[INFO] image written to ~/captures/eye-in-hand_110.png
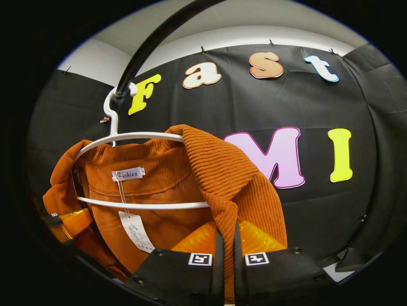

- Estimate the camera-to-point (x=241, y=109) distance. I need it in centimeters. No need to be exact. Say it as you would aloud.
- Fifty-nine centimetres.
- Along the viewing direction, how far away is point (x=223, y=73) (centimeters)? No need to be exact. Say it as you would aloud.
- Sixty-six centimetres.
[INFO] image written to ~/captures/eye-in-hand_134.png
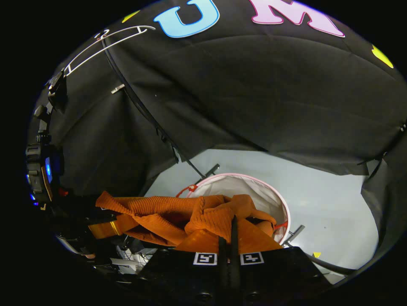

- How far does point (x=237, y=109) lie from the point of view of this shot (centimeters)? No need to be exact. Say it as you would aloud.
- Sixty-four centimetres.
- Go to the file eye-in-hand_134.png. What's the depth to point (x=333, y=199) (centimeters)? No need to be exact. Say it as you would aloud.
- Fifty-four centimetres.
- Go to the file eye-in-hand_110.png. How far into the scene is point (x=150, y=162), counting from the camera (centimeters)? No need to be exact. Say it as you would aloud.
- Sixteen centimetres.
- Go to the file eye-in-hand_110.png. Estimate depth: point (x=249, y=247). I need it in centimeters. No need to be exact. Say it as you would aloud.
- Seven centimetres.
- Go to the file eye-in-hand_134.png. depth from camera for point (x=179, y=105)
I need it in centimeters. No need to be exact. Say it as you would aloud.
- Eighty-three centimetres.
